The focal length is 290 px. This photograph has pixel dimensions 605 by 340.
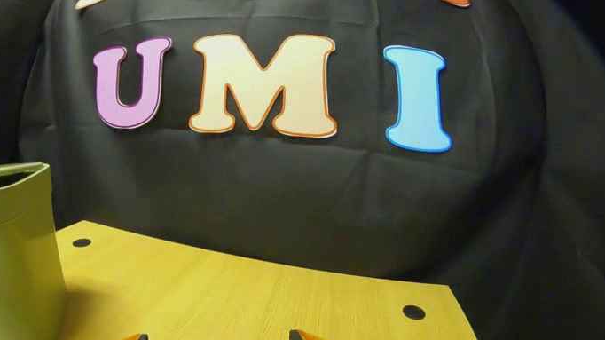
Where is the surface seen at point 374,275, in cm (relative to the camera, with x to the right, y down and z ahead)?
(19.0, 27.2, 65.9)

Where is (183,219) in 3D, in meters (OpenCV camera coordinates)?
(-0.304, 0.140, 0.696)

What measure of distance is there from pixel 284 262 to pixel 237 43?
626mm

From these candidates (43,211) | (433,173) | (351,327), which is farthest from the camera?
(433,173)

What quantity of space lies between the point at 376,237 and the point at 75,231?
802 millimetres

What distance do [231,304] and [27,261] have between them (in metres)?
0.335

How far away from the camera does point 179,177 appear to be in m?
0.691

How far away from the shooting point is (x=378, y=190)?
64.7cm

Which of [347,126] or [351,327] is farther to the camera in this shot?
[347,126]

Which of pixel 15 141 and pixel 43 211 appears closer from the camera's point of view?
pixel 43 211

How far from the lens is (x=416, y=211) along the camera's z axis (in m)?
0.642

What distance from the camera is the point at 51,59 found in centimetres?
69.2

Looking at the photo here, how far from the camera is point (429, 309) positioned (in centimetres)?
49.8

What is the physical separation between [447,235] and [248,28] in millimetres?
735

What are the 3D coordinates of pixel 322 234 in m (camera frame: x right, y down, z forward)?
(0.050, 0.165, 0.665)

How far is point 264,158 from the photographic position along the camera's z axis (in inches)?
26.35

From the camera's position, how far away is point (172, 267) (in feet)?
1.712

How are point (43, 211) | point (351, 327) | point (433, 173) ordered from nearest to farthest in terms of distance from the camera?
point (43, 211)
point (351, 327)
point (433, 173)

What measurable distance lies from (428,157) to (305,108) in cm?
30.0

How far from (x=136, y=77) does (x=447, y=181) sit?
83.8 cm

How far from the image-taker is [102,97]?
68.4 centimetres

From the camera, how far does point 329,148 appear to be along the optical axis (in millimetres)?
655

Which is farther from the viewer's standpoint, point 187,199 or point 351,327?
point 187,199
